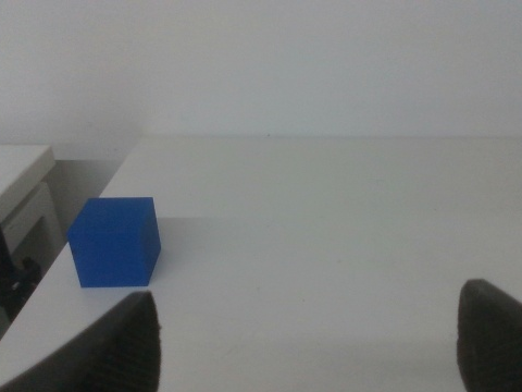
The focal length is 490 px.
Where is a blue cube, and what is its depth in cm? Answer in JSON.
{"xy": [114, 232], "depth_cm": 36.0}
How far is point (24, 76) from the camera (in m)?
0.614
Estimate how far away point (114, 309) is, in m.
0.104
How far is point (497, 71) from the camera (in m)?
0.591
